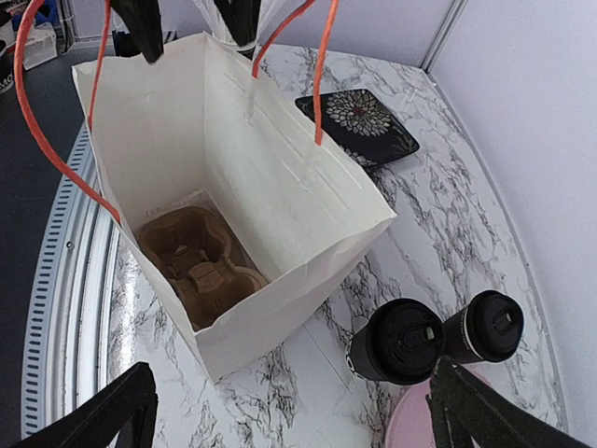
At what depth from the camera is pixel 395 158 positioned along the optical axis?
551 mm

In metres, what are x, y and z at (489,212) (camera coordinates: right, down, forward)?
(0.403, -0.019, 0.569)

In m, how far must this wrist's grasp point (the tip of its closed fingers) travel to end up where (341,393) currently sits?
0.308

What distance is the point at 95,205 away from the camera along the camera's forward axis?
1.375 feet

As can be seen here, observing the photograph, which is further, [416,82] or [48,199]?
[416,82]

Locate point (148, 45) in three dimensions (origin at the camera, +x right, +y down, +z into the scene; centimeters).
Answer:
(-6.0, -7.5, 11.4)

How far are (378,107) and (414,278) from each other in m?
0.369

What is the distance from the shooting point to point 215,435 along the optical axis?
0.300 metres

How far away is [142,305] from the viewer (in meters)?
0.361

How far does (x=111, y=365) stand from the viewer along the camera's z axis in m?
0.315

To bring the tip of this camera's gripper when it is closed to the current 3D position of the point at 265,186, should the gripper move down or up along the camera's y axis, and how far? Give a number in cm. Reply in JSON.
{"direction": "up", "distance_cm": 8.1}

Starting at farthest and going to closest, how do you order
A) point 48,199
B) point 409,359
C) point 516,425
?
point 48,199
point 409,359
point 516,425

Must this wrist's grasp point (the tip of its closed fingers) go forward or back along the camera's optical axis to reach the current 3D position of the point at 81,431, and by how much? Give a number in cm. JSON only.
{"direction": "back", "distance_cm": 4.1}

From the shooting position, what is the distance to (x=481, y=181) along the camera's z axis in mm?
612

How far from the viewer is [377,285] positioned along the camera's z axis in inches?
17.27

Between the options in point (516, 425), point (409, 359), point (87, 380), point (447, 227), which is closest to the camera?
point (516, 425)

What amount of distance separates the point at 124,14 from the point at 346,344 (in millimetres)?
399

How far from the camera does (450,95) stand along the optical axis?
0.777 m

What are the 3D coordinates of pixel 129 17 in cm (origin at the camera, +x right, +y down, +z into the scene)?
(-7.2, -9.1, 11.1)

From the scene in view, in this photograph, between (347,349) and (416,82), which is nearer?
(347,349)

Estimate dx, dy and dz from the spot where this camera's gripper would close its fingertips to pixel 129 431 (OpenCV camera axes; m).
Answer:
(-0.051, 0.013, -0.017)

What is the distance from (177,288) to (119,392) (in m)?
0.272

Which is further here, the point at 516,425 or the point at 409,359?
the point at 409,359

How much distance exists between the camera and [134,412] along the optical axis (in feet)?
0.256

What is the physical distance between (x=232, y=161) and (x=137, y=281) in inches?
8.15

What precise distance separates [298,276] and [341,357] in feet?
0.909

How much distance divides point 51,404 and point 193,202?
322 millimetres
